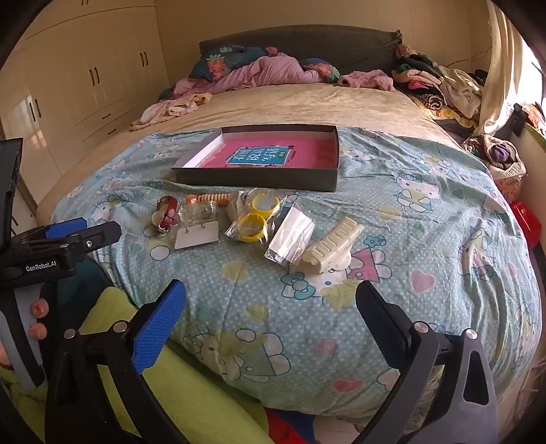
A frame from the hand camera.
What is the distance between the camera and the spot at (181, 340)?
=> ~8.7 inches
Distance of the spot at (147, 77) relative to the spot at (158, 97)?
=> ~50.9 inches
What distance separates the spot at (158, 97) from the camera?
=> ~49.9 inches
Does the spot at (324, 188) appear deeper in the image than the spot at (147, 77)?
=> no
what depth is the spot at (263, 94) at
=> ~40.9 inches
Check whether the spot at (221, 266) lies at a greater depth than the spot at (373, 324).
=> yes
